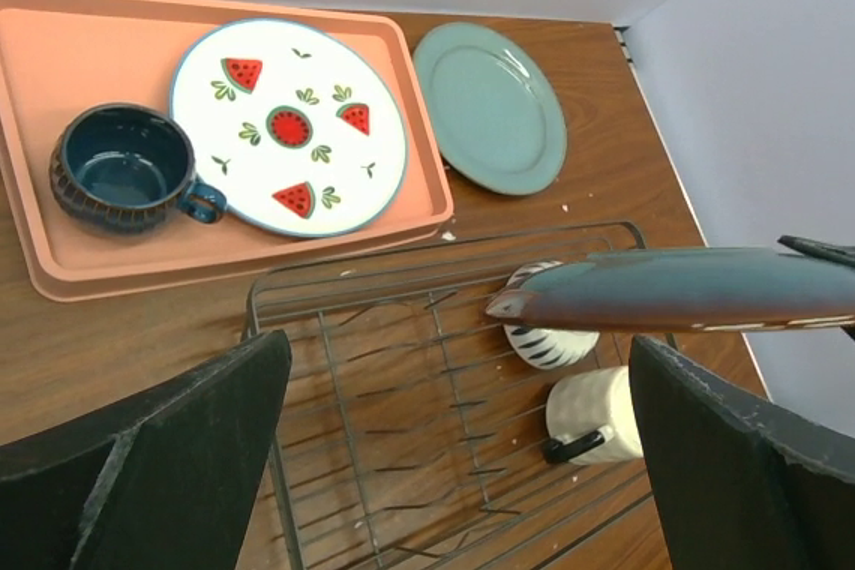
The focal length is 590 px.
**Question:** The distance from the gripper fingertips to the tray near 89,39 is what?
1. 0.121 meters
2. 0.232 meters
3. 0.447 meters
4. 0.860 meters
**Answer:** 3

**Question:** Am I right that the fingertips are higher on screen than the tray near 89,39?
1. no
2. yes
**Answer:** 1

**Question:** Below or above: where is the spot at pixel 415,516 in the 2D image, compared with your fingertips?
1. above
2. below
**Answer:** 2

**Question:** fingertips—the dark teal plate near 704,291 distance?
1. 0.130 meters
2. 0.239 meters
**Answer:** 1

